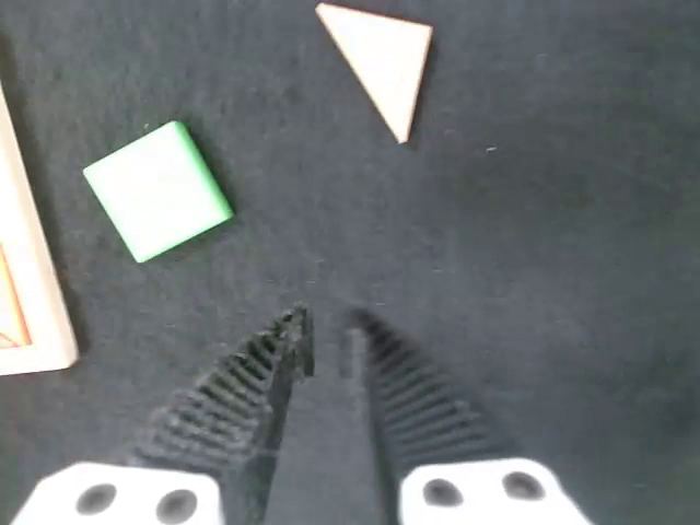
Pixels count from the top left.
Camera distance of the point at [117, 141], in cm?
I'd say 17.0 centimeters.
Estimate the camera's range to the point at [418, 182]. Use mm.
Around 174 millimeters.
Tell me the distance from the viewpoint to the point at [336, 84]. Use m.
It's 0.166 meters away.
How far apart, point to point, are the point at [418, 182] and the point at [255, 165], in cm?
It's about 5.7 centimeters.
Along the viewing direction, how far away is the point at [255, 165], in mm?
About 172 millimeters.
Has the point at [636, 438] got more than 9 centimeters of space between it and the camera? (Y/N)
Y
